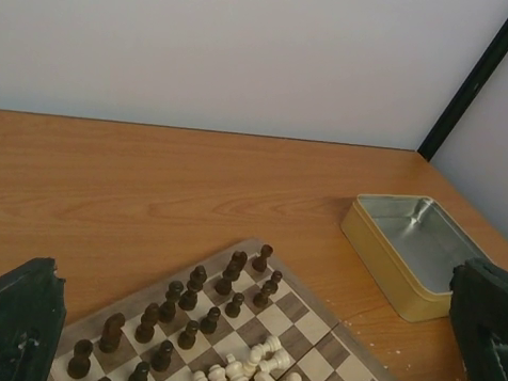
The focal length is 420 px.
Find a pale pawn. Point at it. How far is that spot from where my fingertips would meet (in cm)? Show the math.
Where the fingertips would meet: pixel (257, 286), depth ≈ 9.5 cm
Pale pawn: pixel (282, 361), depth ≈ 38.2 cm
Forward = object depth − fingertip depth = 38.2 − 9.5 = 28.7 cm
Right of the fingertips ≈ 2.7 cm
Down from the fingertips ≈ 17.5 cm
Total distance = √(forward² + right² + down²) = √(28.7² + 2.7² + 17.5²) = 33.7 cm
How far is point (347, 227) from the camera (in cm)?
63.5
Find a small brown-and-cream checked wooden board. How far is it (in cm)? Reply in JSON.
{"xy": [332, 361], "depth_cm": 41.8}
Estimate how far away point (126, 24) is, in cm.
60.8
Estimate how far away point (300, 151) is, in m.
0.809
